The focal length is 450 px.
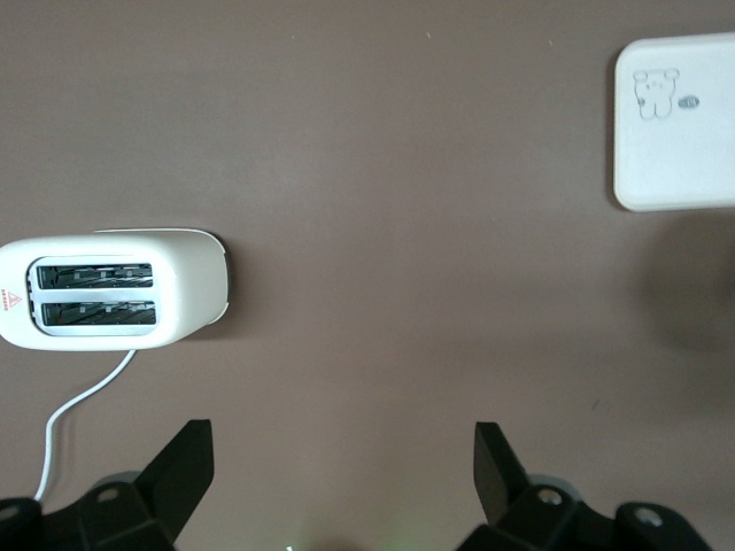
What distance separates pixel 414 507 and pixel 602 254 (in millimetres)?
467

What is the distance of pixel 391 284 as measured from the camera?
2.081ft

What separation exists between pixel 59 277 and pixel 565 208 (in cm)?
64.8

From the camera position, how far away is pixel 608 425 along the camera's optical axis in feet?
2.148

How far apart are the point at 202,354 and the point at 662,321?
26.28 inches

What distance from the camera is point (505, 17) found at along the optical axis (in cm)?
58.8

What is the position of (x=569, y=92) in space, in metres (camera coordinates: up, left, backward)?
(0.255, -0.268, -0.599)

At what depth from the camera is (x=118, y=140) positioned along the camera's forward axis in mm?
615

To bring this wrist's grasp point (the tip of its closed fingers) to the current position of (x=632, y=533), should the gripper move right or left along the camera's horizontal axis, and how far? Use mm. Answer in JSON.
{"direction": "right", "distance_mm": 65}

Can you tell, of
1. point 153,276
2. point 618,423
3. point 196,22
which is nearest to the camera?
point 153,276

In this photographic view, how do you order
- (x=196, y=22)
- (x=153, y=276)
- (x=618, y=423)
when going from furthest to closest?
(x=618, y=423), (x=196, y=22), (x=153, y=276)

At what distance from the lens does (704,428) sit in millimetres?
653

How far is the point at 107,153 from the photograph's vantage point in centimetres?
61.8

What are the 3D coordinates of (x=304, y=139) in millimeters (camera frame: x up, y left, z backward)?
(194, 91, -612)

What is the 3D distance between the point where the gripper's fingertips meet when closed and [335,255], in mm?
478

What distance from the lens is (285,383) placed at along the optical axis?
655 mm

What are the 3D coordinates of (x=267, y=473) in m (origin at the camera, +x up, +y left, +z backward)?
(-0.293, 0.158, -0.672)

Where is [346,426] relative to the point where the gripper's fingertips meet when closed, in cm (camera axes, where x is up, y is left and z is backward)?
(-15.5, 2.7, -49.7)

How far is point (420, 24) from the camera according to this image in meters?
0.591

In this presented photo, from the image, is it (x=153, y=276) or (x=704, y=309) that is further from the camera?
(x=704, y=309)

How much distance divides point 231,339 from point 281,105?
0.338 m

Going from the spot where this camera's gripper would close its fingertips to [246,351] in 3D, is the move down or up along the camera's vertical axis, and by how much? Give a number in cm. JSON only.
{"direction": "down", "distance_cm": 4.2}

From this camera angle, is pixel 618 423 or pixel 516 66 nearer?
pixel 516 66

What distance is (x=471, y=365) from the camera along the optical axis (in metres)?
0.647

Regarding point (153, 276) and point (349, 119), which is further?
point (349, 119)

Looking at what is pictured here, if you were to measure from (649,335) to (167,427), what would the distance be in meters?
0.724

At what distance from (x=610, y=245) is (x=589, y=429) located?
27.4 cm
